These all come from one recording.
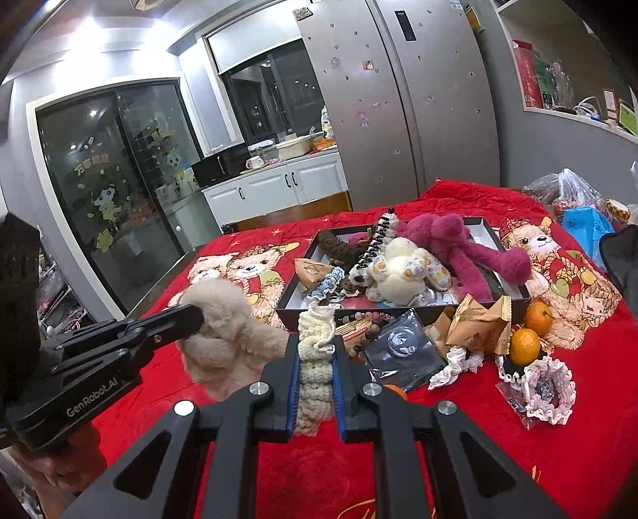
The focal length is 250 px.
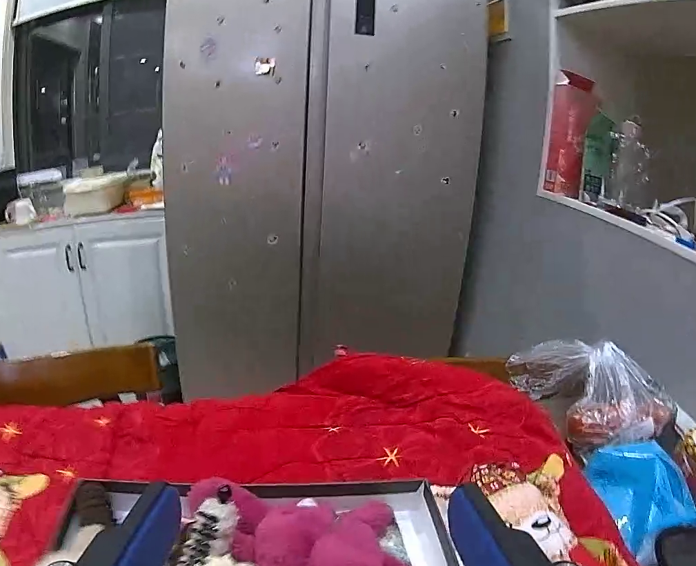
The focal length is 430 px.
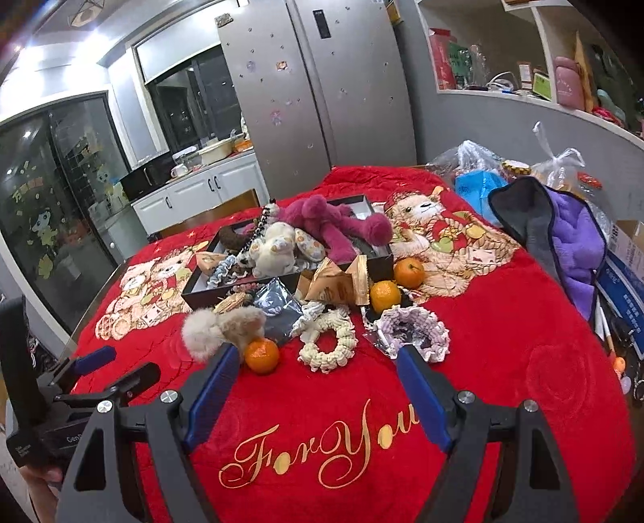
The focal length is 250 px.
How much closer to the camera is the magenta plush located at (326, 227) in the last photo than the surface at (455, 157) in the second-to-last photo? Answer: 80.2 cm
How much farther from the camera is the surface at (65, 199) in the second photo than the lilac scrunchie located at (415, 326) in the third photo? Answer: 121.9 cm
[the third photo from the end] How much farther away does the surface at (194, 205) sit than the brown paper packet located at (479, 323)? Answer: approx. 189.3 cm
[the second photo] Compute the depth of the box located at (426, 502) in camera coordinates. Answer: approx. 31.8 cm
